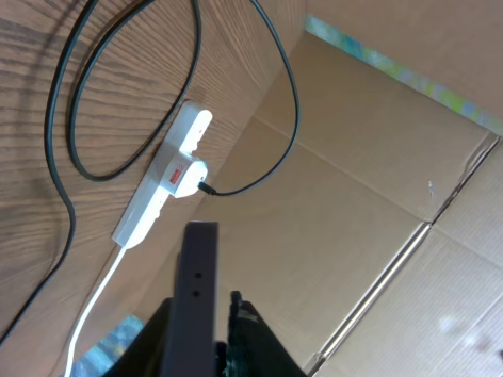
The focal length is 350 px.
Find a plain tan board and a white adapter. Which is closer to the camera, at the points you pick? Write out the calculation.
Plain tan board: pixel (377, 128), depth ~ 71.0 cm
White adapter: pixel (176, 170), depth ~ 40.2 cm
Compare the depths: 40.2 < 71.0
Closer to the camera: white adapter
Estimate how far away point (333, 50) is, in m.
0.718
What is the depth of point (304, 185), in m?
0.759
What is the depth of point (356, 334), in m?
0.761
